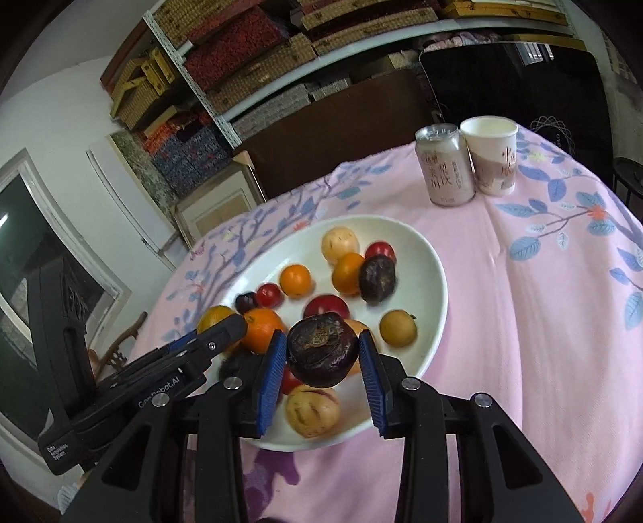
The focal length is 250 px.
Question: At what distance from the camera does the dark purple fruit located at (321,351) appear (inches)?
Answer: 4.5 in

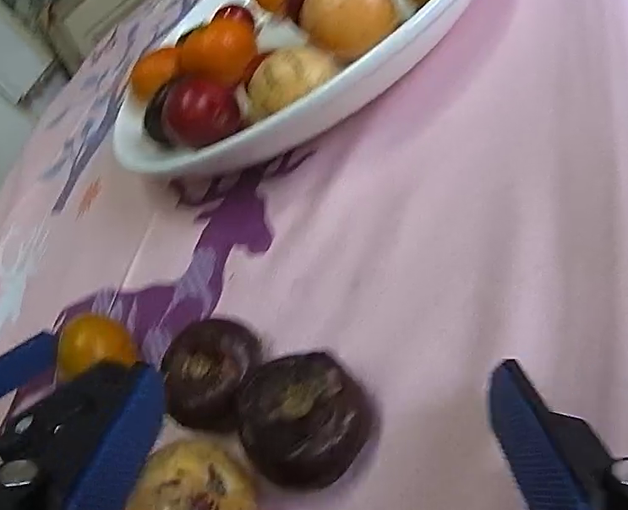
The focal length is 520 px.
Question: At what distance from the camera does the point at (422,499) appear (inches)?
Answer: 4.7 in

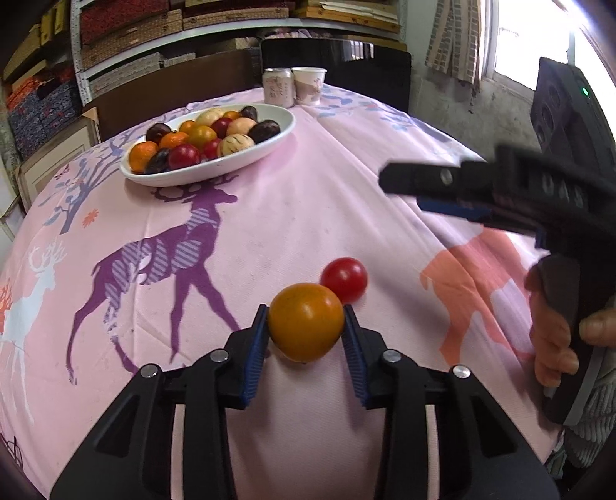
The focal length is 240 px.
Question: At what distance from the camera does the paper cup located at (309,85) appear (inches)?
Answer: 15.8 in

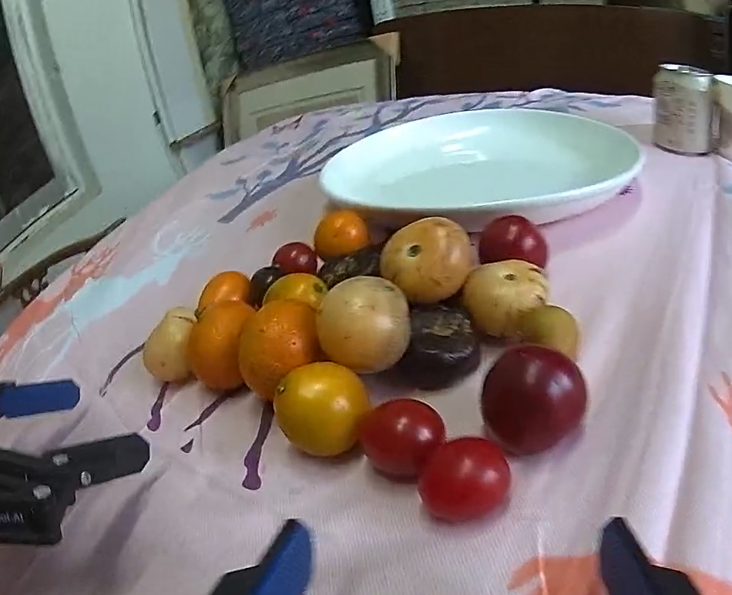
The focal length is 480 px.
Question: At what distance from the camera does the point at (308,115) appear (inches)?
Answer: 30.8 in

